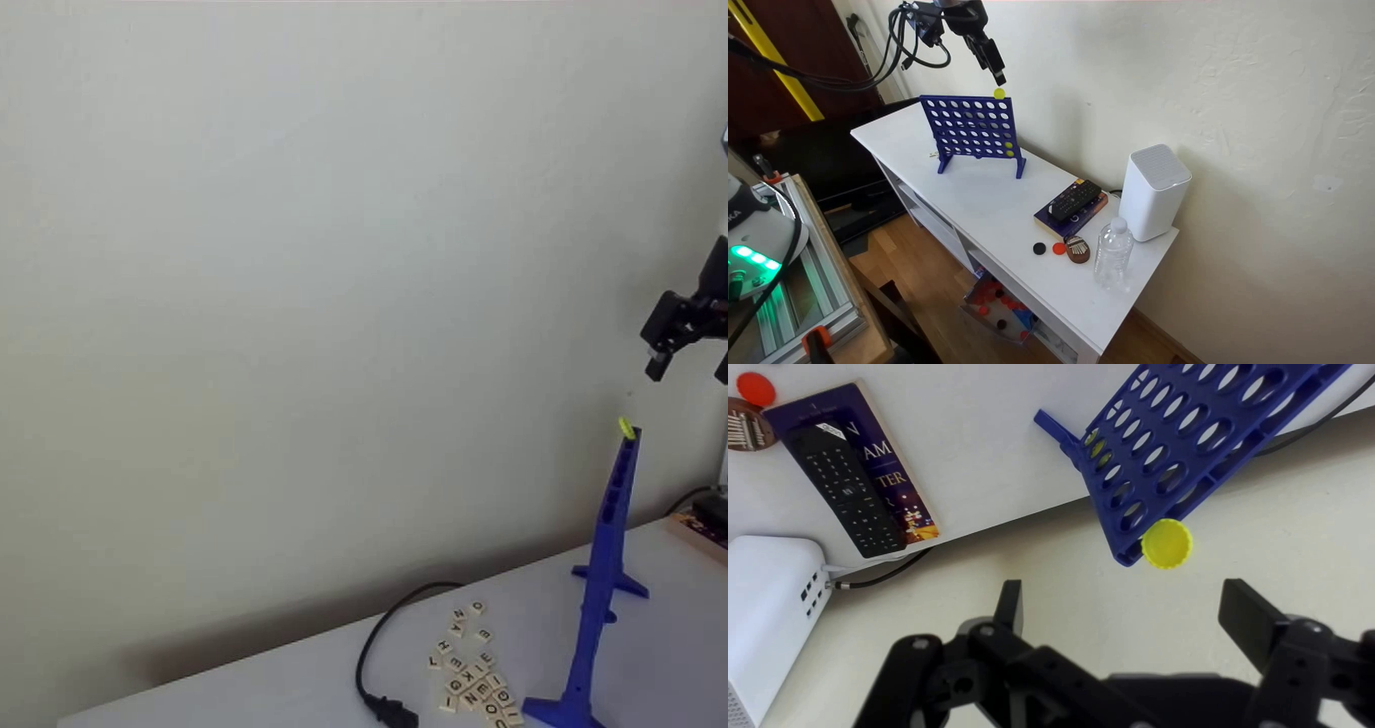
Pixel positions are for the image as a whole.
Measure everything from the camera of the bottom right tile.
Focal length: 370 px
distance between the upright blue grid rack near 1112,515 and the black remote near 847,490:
29.5 cm
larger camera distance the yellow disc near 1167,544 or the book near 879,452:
The book
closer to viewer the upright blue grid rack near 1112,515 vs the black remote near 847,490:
The upright blue grid rack
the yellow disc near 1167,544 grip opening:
3.1 cm
